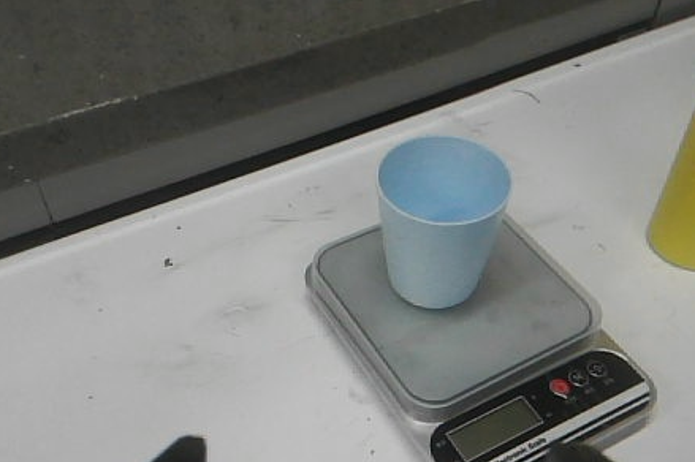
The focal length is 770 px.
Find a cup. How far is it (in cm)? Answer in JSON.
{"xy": [440, 242], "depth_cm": 41.4}
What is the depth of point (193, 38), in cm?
55.2
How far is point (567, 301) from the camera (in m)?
0.48
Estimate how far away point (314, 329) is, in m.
0.51
